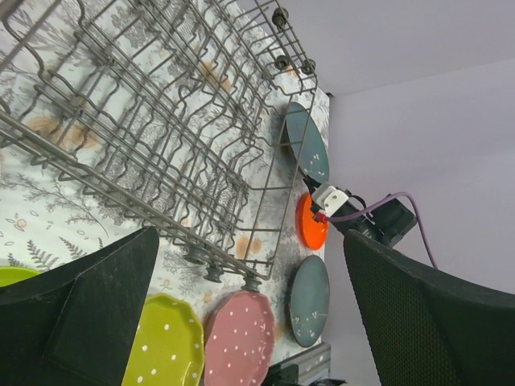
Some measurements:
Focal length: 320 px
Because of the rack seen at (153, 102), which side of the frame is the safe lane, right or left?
Right
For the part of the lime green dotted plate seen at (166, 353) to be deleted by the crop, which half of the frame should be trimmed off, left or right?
Left
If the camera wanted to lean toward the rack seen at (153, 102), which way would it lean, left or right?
Left
